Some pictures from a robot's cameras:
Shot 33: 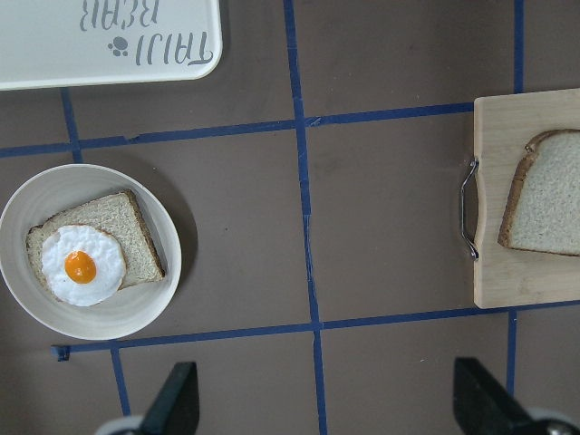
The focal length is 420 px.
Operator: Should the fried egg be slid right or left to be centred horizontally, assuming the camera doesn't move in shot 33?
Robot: right
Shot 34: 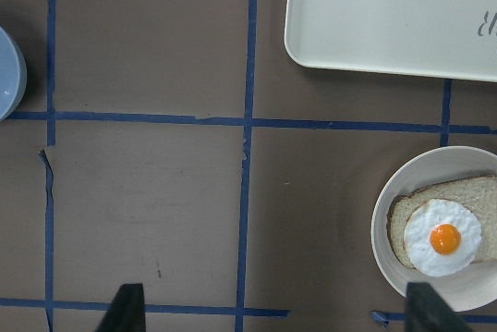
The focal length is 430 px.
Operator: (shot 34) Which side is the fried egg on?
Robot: right
